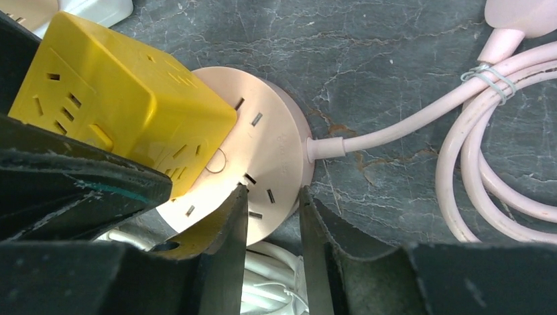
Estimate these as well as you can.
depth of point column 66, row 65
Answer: around 104 mm
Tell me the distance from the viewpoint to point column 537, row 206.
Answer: around 130 mm
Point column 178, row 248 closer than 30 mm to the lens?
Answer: nope
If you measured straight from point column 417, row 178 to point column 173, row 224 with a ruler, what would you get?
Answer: around 138 mm
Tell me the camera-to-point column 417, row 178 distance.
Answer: around 154 mm
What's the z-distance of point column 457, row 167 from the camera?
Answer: around 147 mm
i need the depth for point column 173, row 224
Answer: around 166 mm
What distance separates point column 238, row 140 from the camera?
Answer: around 151 mm
